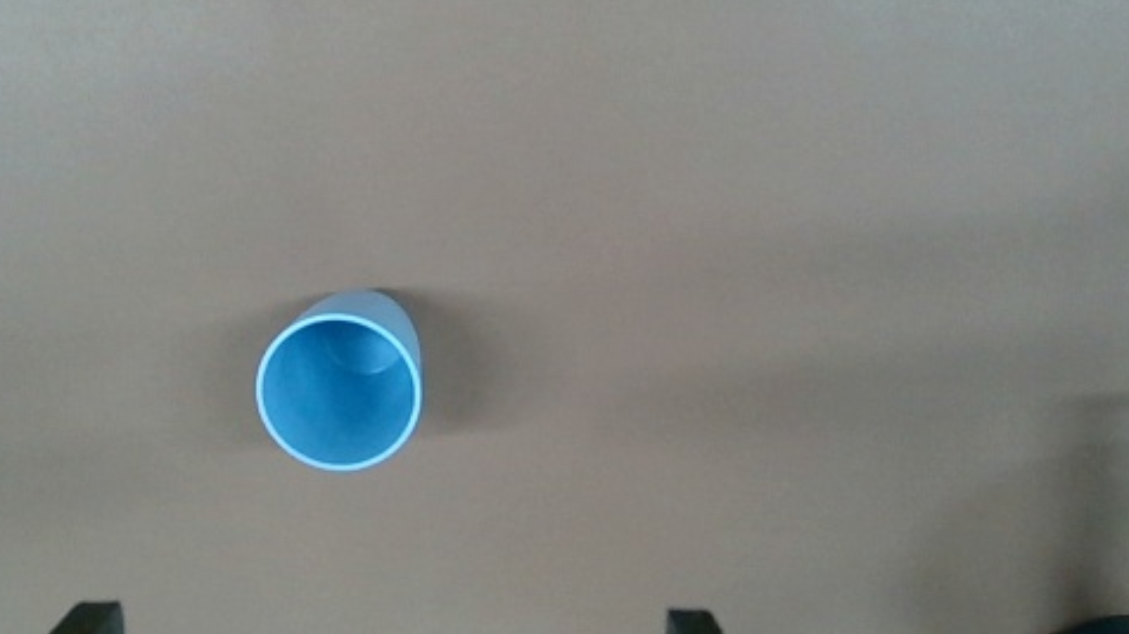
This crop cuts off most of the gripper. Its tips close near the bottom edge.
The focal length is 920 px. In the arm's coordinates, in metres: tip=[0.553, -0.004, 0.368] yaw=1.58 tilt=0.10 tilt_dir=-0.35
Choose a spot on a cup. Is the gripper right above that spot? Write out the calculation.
Cup: pixel (340, 376)
Going straight down, the gripper lands at: (460, 267)
Error right in the image ~ -0.068 m
Error up in the image ~ -0.057 m
Image right, in the arm's axes = (cos(yaw), sin(yaw)) = (cos(1.58), sin(1.58)) = (-0.009, 1.000)
Image up, in the arm's axes = (-sin(yaw), cos(yaw)) = (-1.000, -0.009)
Move = error right * image right + error up * image up = -0.068 * (-0.009, 1.000) + (-0.057) * (-1.000, -0.009) = (0.058, -0.067) m
Target = tip + move = (0.553, -0.004) + (0.058, -0.067) = (0.611, -0.071) m
Distance to move = sqrt(0.058**2 + (-0.067)**2) = 0.089 m
Lined up (within 0.02 m)? 0.089 >= 0.02, so no
